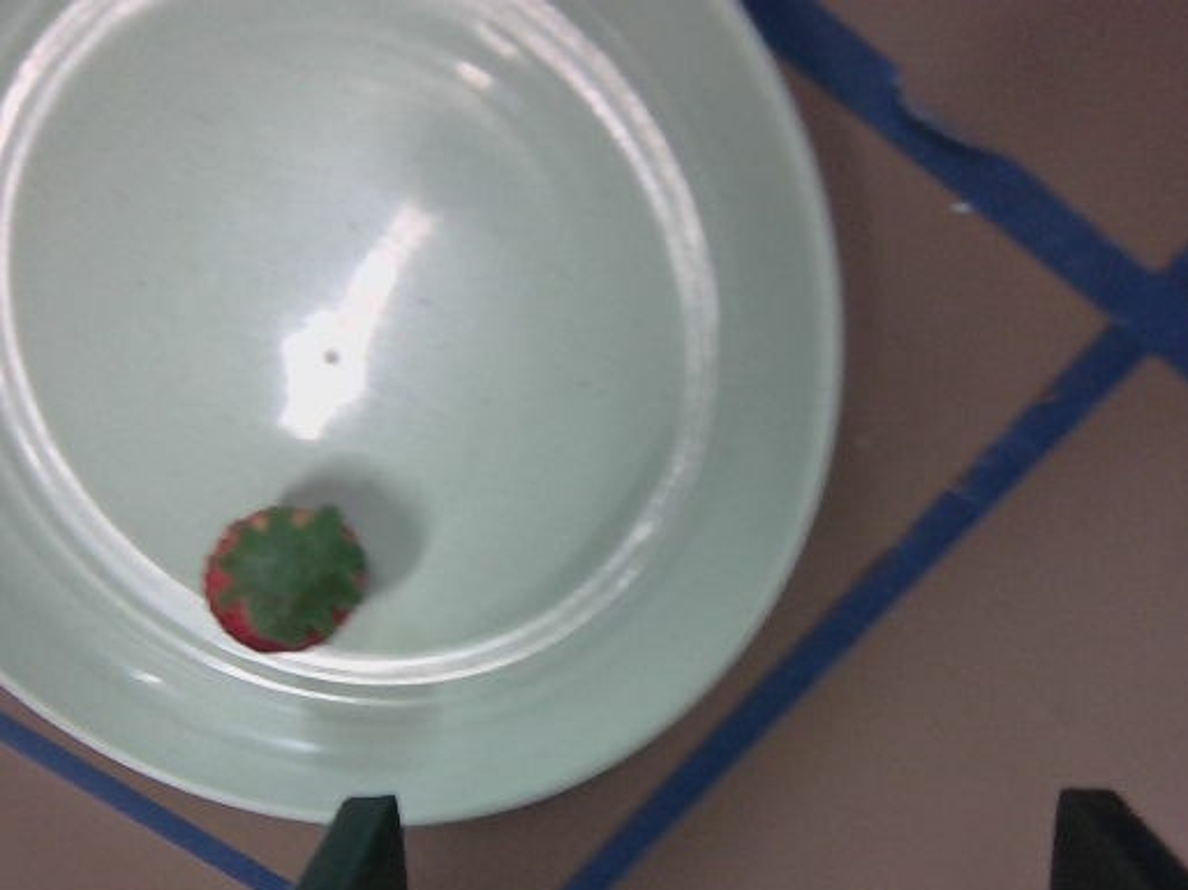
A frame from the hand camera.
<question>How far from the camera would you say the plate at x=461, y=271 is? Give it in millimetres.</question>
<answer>Maybe 200 mm.</answer>
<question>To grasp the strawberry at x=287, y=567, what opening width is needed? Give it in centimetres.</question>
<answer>Approximately 3.1 cm.</answer>
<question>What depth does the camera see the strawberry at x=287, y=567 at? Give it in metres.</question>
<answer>The depth is 0.208 m.</answer>
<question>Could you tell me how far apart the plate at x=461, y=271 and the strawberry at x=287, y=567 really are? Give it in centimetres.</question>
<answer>Close to 6.5 cm.</answer>
